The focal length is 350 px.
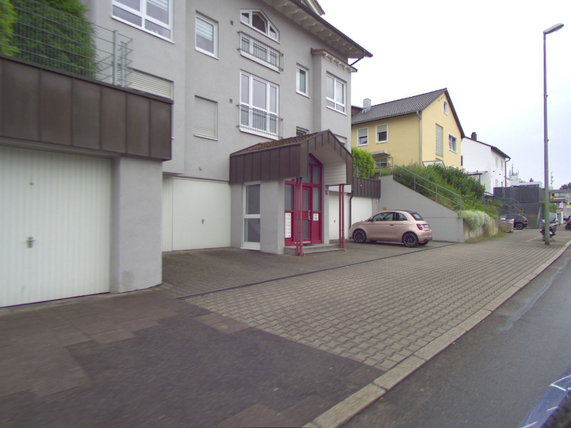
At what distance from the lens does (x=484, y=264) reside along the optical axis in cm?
1017

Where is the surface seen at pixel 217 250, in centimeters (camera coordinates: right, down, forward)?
(-224, 115, 1166)

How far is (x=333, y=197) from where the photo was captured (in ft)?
58.9

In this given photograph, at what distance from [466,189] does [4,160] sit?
73.6ft

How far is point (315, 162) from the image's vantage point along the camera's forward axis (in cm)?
1348

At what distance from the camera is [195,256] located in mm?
10229

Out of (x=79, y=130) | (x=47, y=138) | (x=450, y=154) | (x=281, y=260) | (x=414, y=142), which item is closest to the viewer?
(x=47, y=138)

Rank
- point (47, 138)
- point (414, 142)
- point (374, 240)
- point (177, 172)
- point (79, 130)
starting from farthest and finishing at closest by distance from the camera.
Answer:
1. point (414, 142)
2. point (374, 240)
3. point (177, 172)
4. point (79, 130)
5. point (47, 138)

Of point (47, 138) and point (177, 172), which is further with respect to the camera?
point (177, 172)

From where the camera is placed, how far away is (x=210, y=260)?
376 inches

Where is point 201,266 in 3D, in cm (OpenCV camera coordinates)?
(-204, 124, 858)

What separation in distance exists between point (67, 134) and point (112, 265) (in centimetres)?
227

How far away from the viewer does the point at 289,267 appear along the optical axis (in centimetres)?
885

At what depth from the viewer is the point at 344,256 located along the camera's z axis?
11149mm

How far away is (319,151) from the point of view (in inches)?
498

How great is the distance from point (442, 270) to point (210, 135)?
27.5 feet

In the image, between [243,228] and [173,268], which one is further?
[243,228]

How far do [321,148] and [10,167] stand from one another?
9.10 m

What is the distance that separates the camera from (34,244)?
5.46 meters

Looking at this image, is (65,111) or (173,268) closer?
(65,111)

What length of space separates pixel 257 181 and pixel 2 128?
314 inches

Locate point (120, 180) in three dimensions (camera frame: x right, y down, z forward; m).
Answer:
(-2.88, -0.57, 6.12)

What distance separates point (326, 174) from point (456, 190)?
33.0ft
